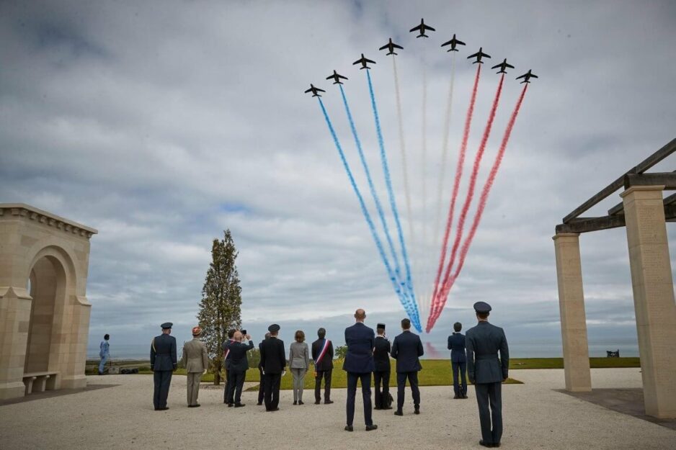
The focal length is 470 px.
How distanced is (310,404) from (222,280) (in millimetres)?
7831

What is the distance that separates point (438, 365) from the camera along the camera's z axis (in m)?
25.9

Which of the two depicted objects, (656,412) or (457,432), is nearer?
(457,432)

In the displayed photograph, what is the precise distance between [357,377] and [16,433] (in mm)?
6934

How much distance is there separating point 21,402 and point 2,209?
645 cm

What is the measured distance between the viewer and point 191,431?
9516mm

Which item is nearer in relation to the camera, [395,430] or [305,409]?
[395,430]

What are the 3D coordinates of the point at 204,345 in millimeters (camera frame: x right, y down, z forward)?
(-4003, 3603, 14078)

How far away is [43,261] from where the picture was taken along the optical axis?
19.4m

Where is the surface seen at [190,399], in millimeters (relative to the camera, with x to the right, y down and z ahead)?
(-4217, 5011, 13453)

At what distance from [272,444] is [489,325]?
4348mm

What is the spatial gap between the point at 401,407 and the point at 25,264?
13.7 m

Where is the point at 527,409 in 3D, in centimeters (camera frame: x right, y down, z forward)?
(475, 463, 1181)

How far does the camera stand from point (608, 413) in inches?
440

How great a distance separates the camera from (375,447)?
7.74 m

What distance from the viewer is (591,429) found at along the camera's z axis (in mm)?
9203

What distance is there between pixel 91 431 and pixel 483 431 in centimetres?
768

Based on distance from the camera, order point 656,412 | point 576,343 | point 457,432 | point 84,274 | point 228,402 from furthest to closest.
point 84,274 > point 576,343 > point 228,402 > point 656,412 > point 457,432

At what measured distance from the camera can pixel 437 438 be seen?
27.9 ft

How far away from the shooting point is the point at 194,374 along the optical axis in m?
13.6

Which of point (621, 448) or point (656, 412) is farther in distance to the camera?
point (656, 412)

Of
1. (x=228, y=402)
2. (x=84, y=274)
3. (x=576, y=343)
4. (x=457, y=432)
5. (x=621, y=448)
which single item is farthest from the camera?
(x=84, y=274)

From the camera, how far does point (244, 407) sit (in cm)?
1318
